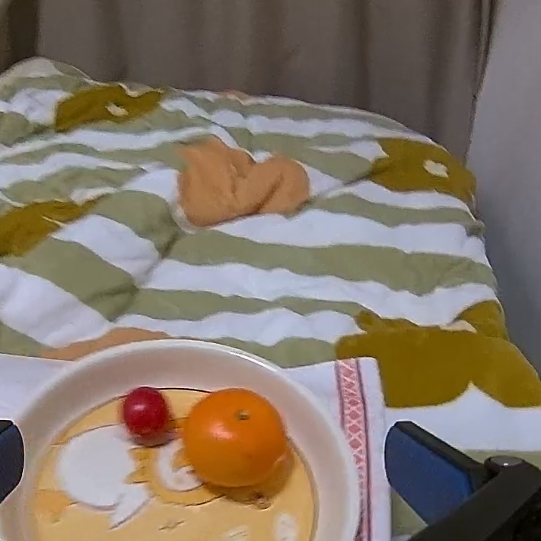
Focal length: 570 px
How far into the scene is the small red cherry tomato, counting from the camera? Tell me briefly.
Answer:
Approximately 0.330m.
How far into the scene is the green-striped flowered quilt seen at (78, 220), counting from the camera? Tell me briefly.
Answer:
Approximately 0.769m.
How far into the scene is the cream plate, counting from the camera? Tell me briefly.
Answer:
Approximately 0.343m.
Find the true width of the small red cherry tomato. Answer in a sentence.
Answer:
I'd estimate 0.029m.
